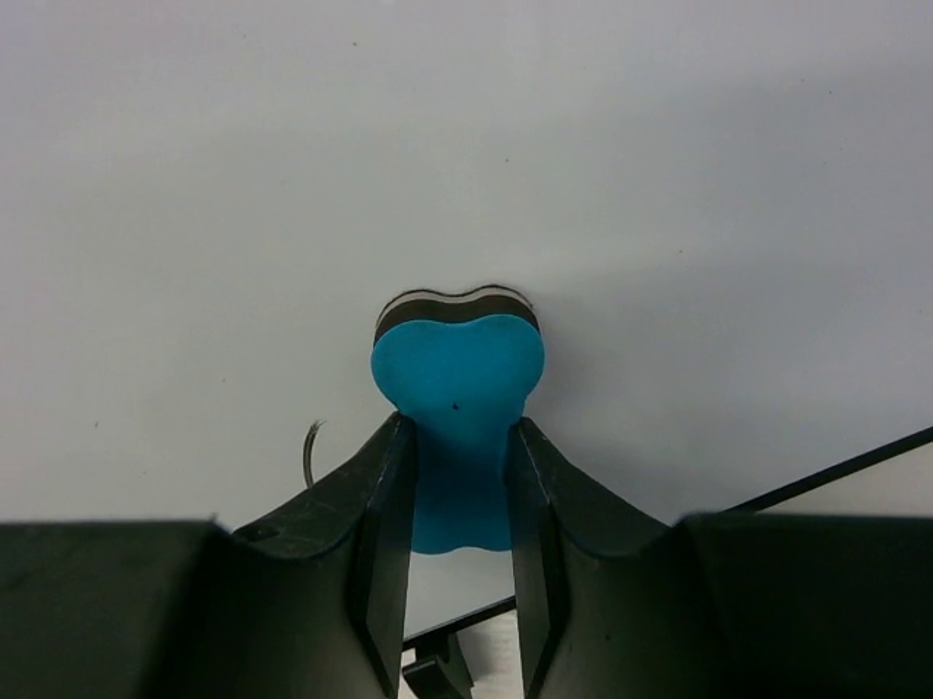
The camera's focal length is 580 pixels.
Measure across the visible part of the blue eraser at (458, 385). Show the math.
True size ≈ 6.7 cm
Edge pixels: (455, 294), (466, 546)
Size in the image = √((466 − 455)² + (546 − 294)²) = 252 px
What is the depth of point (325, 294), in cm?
14.7
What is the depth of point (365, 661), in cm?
7.4
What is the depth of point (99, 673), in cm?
2.9
